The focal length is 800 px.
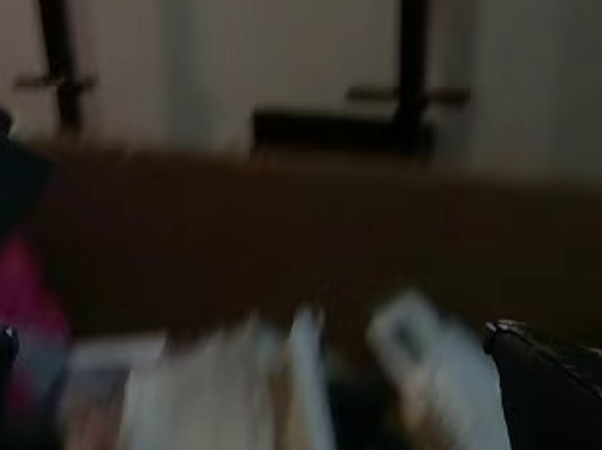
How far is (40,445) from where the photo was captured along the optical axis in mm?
267

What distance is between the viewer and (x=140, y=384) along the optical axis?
312 millimetres

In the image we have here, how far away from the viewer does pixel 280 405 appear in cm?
28.9

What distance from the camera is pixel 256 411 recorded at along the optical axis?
0.942 feet

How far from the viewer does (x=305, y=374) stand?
0.30 m

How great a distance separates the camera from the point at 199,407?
0.29 m

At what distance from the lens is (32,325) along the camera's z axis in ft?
1.29
